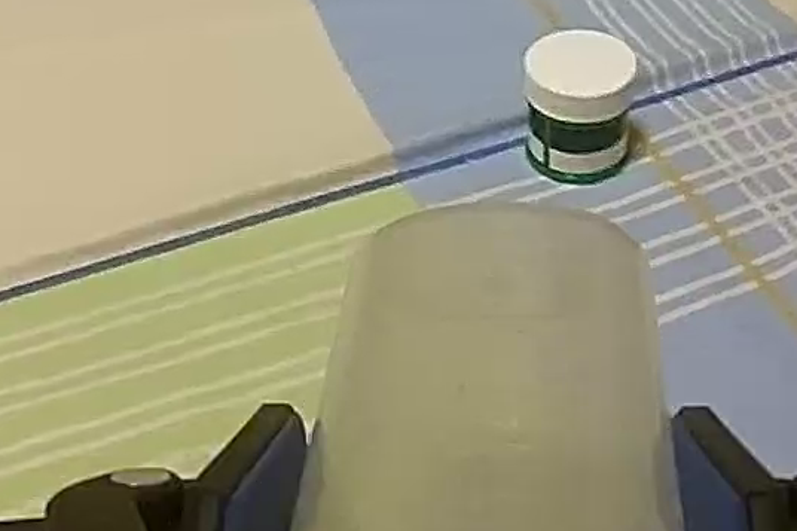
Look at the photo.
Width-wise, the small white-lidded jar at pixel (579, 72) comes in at 2.7 cm.
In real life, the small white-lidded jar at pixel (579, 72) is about 4.3 cm long.
